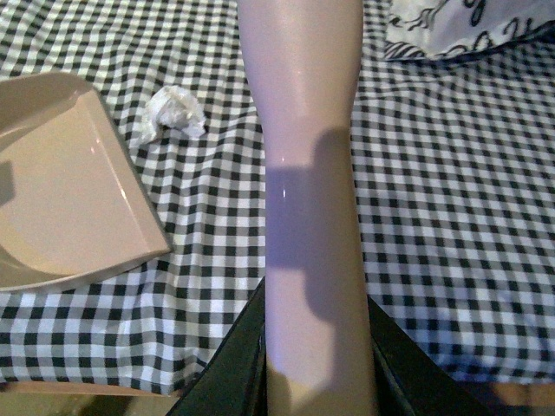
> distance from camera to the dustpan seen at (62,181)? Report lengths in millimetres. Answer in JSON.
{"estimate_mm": 331}
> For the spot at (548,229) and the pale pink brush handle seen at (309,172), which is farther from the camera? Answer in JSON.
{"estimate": "spot at (548,229)"}
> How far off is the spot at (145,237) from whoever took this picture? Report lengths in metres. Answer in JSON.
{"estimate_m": 0.309}
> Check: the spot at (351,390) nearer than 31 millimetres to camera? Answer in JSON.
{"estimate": false}
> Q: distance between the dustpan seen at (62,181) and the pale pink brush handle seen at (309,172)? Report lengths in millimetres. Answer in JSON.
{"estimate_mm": 330}
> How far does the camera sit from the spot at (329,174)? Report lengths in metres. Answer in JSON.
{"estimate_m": 0.082}
